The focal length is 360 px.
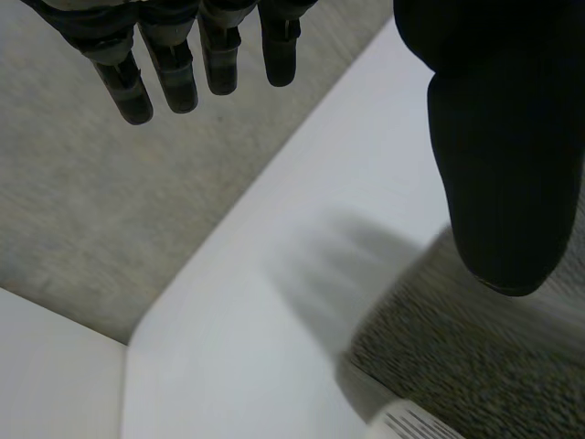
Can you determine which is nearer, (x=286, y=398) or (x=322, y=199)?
(x=286, y=398)

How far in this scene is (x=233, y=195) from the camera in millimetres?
557

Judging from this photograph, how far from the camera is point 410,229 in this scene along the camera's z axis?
26.3 centimetres

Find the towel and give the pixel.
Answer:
(475, 365)

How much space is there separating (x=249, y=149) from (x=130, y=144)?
167 mm

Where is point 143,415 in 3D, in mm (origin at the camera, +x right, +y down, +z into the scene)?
(-159, 205, 377)

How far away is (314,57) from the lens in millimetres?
541

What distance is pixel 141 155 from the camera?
0.494m

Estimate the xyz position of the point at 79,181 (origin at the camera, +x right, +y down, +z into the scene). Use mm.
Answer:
(-286, -55, 476)

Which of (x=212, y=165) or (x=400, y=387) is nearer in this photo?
(x=400, y=387)

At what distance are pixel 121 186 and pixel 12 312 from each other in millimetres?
203

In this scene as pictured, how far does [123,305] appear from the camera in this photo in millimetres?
544

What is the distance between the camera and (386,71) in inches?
17.84

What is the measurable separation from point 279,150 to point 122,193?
23.6cm

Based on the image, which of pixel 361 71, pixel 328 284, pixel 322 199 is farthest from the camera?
pixel 361 71

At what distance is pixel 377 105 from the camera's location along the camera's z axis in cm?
41.6

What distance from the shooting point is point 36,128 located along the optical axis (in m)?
0.442

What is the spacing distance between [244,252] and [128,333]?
26.9 centimetres
